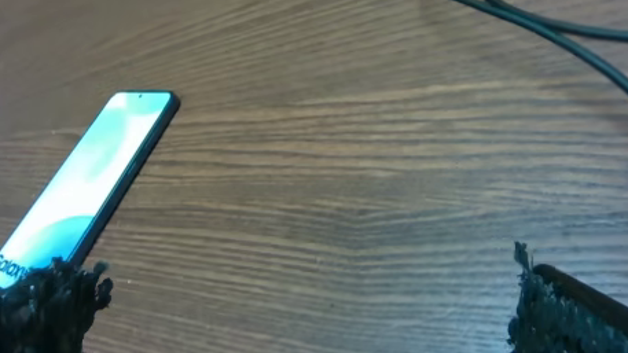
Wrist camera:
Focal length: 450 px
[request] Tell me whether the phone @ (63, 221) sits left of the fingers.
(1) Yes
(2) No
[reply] (1)
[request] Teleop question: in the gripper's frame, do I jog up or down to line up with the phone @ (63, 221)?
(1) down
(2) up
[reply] (1)
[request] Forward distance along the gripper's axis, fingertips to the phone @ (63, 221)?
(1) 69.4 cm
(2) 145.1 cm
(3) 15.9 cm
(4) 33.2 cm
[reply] (3)
